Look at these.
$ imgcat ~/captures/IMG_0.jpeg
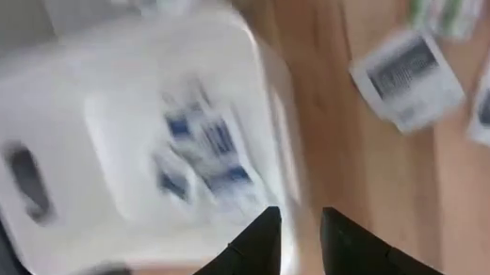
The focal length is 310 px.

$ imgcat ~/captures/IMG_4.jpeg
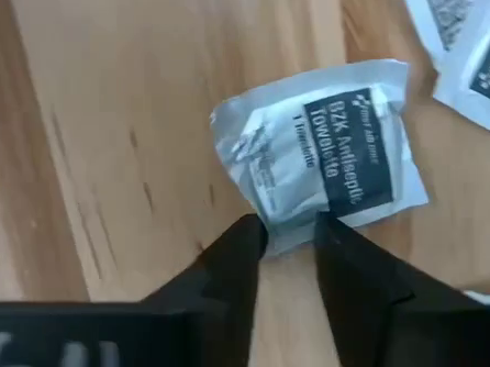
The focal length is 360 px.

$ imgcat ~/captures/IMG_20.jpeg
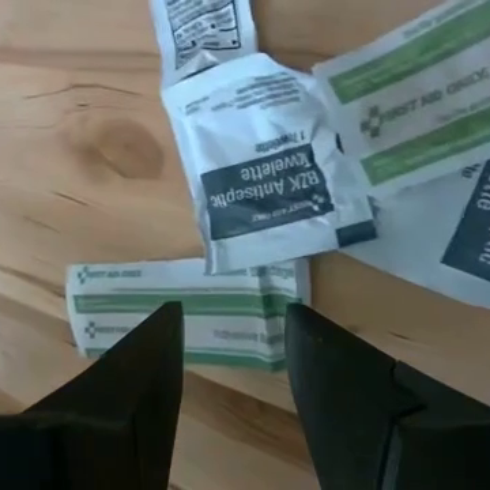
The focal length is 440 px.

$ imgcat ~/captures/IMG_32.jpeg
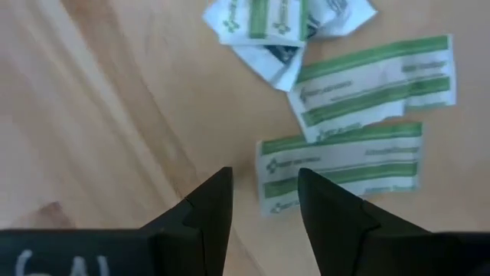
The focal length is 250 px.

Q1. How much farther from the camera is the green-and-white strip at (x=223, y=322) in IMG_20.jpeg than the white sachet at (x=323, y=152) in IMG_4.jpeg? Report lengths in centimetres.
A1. 4.3 cm

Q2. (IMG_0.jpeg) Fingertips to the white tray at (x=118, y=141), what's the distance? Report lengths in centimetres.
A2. 20.6 cm

